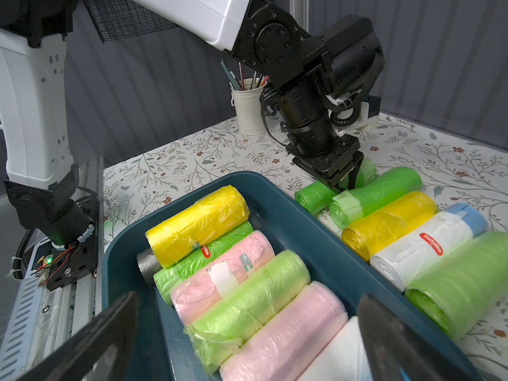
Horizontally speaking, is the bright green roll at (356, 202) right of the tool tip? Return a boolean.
True
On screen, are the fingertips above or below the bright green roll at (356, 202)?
Below.
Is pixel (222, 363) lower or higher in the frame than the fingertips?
Lower.
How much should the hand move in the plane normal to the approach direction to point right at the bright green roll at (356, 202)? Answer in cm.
15.2 centimetres right; 8.1 centimetres down.
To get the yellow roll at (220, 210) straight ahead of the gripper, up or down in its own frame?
Down.
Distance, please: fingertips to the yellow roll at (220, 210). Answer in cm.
20.8 centimetres.
